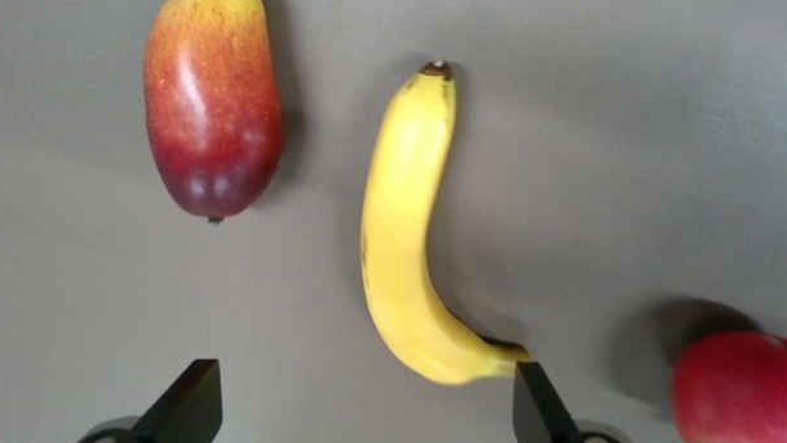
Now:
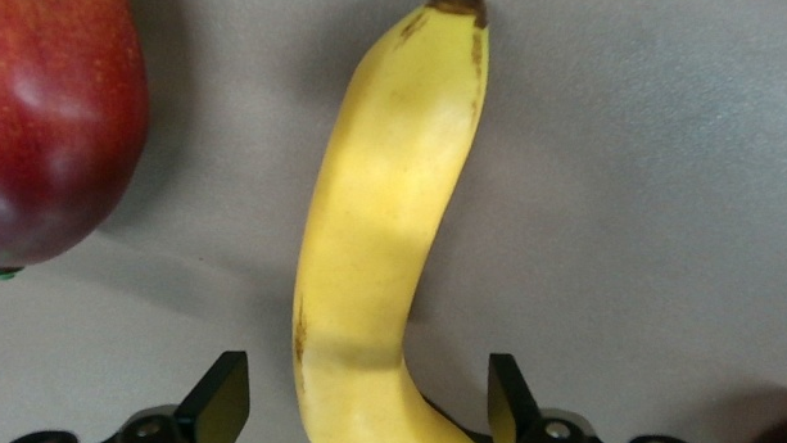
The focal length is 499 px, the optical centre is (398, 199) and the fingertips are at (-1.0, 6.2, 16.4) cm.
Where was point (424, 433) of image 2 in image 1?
[440, 321]
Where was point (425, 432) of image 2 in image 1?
[441, 321]
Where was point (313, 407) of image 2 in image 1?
[373, 296]
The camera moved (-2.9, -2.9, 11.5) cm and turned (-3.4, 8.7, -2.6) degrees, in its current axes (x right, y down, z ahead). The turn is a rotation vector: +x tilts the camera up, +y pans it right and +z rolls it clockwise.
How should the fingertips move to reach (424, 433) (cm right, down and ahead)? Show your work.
In image 1: (440, 321)
Lens distortion: small
Corrected for the turn = (440, 321) rotated by (3.4, -8.7, 2.6) degrees = (359, 290)
Parallax in y = 290 - 433 = -143 px
Pixels from centre = 290 - 199 = 91 px
Depth = (focal length × move down - pixels from centre × move ahead) / parallax = (499 × (-2.9) - 91 × 11.5) / (-143) = (-1447.1 - 1046.5) / (-143) = -2493.6 / (-143) = 17.4 cm
Right of the camera = (x - centre x) × depth / focal length = (424 - 398) × 17.4 / 499 = 0.9 cm
Down from the camera = (y - centre y) × depth / focal length = (433 - 199) × 17.4 / 499 = 8.2 cm
Offset = (right, down, depth) - fingertips = (0.9, 8.2, 17.4) - (-1.0, 6.2, 16.4) = (1.9, 2.0, 1.0) cm
Between the fingers? no
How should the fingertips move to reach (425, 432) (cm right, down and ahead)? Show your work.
In image 1: (441, 321)
Lens distortion: small
Corrected for the turn = (441, 321) rotated by (3.4, -8.7, 2.6) degrees = (360, 290)
Parallax in y = 290 - 432 = -142 px
Pixels from centre = 290 - 199 = 91 px
Depth = (focal length × move down - pixels from centre × move ahead) / parallax = (499 × (-2.9) - 91 × 11.5) / (-142) = (-1447.1 - 1046.5) / (-142) = -2493.6 / (-142) = 17.6 cm
Right of the camera = (x - centre x) × depth / focal length = (425 - 398) × 17.6 / 499 = 1.0 cm
Down from the camera = (y - centre y) × depth / focal length = (432 - 199) × 17.6 / 499 = 8.2 cm
Offset = (right, down, depth) - fingertips = (1.0, 8.2, 17.6) - (-1.0, 6.2, 16.4) = (2.0, 2.0, 1.2) cm
Between the fingers? no
